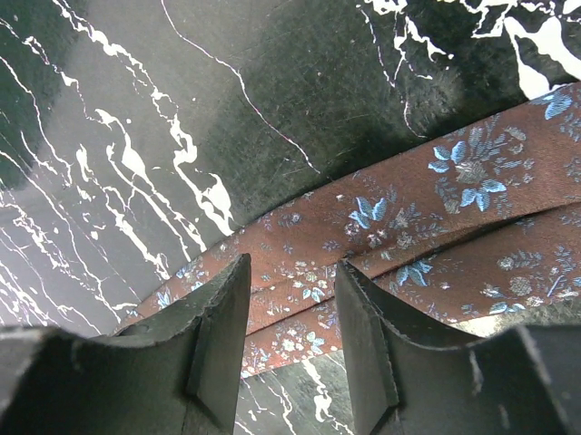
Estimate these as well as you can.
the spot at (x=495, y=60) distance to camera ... 0.11 metres
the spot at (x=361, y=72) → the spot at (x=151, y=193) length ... 0.14 metres
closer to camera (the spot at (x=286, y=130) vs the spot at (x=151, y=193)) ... the spot at (x=286, y=130)
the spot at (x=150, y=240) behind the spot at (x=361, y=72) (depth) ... 0.09 metres
